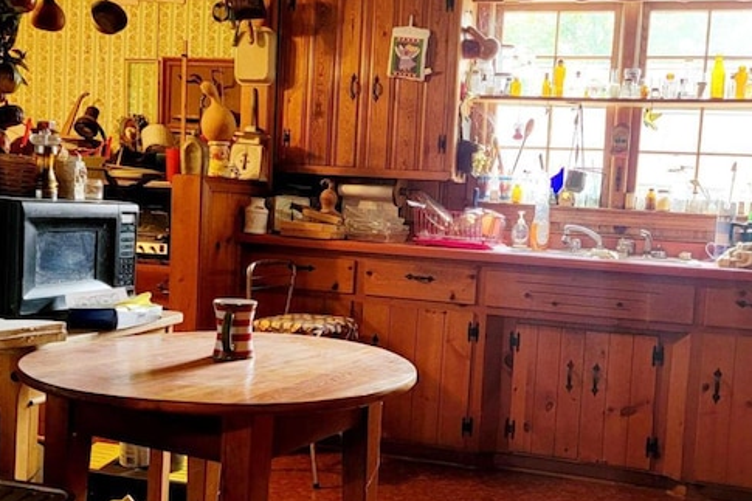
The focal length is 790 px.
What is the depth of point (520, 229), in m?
4.05
